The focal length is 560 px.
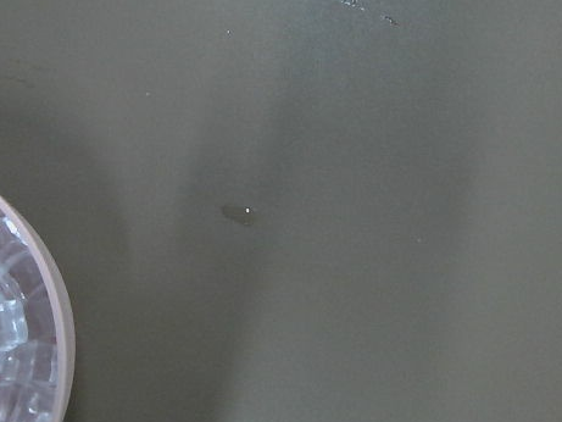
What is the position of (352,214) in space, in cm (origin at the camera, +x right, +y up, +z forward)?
(4.4, -0.2, 34.5)

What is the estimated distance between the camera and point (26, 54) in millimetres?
345

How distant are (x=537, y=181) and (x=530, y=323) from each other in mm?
86

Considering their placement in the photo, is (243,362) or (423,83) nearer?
(243,362)

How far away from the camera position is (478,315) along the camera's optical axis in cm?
34.2

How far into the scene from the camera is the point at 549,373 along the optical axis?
34.1 cm

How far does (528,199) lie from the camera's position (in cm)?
35.0

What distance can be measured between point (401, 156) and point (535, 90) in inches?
3.74

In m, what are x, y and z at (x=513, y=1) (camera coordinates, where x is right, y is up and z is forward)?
(0.149, 0.134, 0.363)

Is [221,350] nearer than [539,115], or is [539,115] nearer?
[221,350]

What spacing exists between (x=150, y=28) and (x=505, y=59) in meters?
0.225

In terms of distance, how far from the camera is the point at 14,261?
0.275 meters

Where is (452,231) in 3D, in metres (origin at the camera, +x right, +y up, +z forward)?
(0.104, -0.012, 0.347)

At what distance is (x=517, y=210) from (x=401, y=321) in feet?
0.322

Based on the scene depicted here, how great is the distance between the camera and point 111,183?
34.0cm

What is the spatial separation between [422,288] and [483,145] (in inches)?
3.78

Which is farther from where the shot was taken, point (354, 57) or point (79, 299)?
point (354, 57)

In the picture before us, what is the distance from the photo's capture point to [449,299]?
13.48 inches

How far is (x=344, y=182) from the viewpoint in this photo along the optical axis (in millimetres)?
346

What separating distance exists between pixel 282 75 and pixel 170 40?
2.92 inches

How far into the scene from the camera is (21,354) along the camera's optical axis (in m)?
0.276
